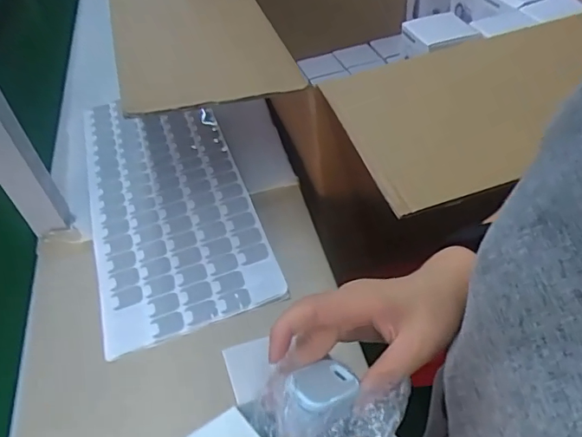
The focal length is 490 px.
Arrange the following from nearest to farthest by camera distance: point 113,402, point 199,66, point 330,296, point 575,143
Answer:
point 575,143 → point 330,296 → point 113,402 → point 199,66

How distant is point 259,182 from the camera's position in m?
0.728

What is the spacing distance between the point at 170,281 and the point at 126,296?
0.163 ft

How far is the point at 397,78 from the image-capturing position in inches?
22.11

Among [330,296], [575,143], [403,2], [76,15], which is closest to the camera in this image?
[575,143]

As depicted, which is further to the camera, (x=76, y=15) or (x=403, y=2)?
(x=76, y=15)

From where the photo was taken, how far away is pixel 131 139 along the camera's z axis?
0.745 m

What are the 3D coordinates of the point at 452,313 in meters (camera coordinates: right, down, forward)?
(0.094, 0.055, 0.287)

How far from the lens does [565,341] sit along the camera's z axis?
16.4 cm

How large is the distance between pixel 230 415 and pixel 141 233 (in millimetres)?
381

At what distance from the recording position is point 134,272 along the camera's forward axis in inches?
22.75

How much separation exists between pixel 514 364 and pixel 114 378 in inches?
16.82

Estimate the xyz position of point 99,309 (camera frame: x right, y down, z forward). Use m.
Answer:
(-0.211, 0.099, 0.542)

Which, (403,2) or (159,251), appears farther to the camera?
(403,2)

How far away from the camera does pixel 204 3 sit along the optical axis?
727mm

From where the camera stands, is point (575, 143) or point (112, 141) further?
point (112, 141)

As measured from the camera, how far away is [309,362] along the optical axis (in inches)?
11.03

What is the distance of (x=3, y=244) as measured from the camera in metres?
0.589

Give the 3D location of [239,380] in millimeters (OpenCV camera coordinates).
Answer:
(-30, 94, 286)

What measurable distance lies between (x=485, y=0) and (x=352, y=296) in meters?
0.584

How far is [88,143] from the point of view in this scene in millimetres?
754

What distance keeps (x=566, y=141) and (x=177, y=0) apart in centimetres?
65.2

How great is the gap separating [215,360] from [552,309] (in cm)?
41.5
